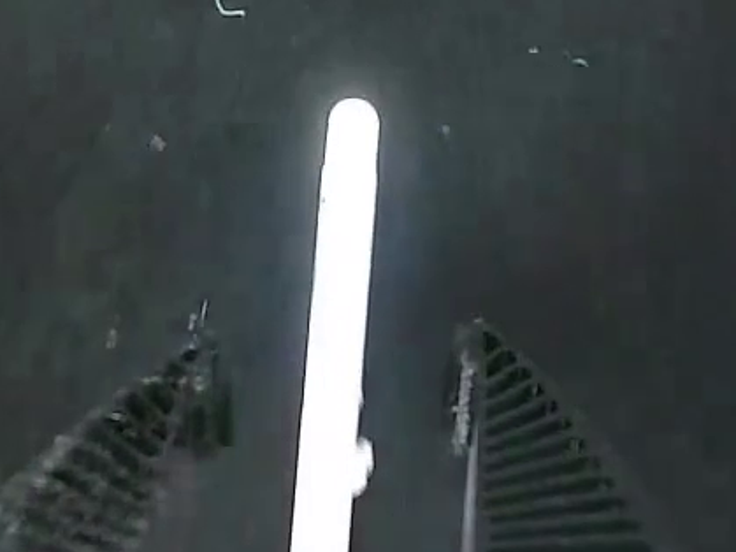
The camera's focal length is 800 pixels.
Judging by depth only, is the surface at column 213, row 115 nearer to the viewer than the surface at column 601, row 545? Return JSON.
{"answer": false}
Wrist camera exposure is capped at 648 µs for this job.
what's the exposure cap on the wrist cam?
648 µs
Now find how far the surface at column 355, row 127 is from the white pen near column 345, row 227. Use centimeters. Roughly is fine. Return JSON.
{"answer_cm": 2}
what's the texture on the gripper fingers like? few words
ribbed, with rows of parallel slats
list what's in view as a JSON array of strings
["long white stick-like object", "left gripper finger", "right gripper finger", "dark surface", "small pale bits of debris"]
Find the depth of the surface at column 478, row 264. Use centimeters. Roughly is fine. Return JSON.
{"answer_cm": 19}
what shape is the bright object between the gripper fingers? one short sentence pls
It's a long, straight, narrow bar with a rounded end.
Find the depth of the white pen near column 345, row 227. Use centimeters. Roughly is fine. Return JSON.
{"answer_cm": 18}
